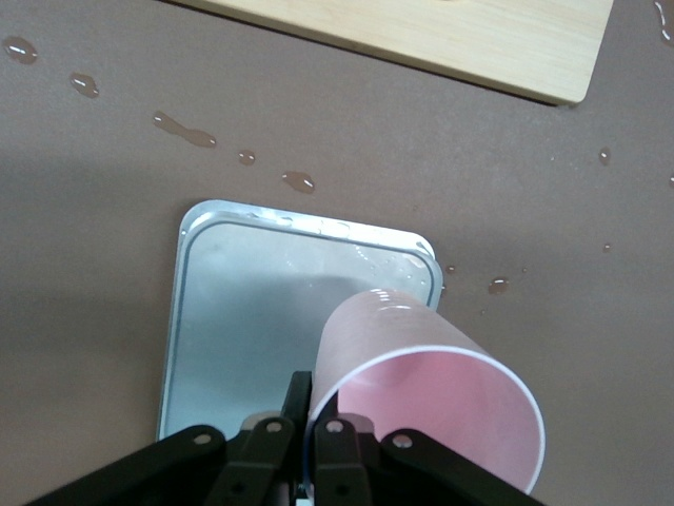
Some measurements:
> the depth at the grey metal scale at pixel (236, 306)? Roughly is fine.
21 cm
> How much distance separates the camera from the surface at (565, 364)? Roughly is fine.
31 cm
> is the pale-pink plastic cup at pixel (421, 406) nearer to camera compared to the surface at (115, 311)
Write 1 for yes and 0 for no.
1
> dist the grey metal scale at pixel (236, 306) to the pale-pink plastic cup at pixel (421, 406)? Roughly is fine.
11 cm
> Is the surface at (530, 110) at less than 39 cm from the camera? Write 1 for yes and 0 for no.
1
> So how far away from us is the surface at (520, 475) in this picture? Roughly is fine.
14 cm
